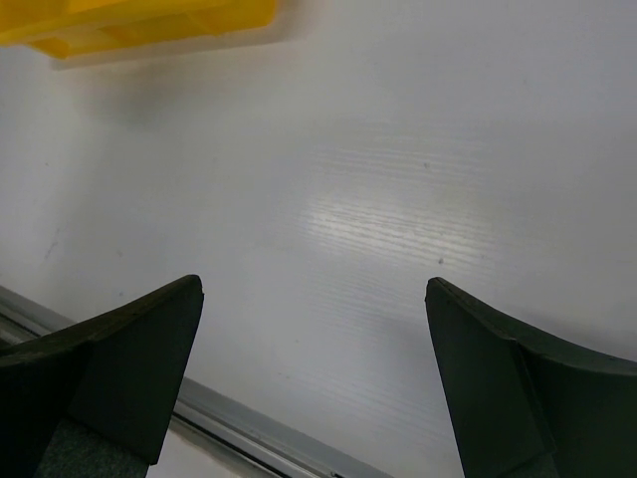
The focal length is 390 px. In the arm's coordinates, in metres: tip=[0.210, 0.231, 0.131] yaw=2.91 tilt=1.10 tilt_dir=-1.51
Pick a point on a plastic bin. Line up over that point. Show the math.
Plastic bin: pixel (65, 29)
Spot straight below the gripper: (406, 291)
Error right in the image ~ -0.306 m
Error up in the image ~ 0.246 m
Image right, in the arm's axes = (cos(yaw), sin(yaw)) = (cos(2.91), sin(2.91)) = (-0.973, 0.230)
Image up, in the arm's axes = (-sin(yaw), cos(yaw)) = (-0.230, -0.973)
Move = error right * image right + error up * image up = -0.306 * (-0.973, 0.230) + 0.246 * (-0.230, -0.973) = (0.241, -0.310) m
Goal = tip + move = (0.210, 0.231) + (0.241, -0.310) = (0.451, -0.079) m
Length of the move = sqrt(0.241**2 + (-0.310)**2) = 0.393 m
Lined up before moving (within 0.02 m)? 0.393 >= 0.02, so no
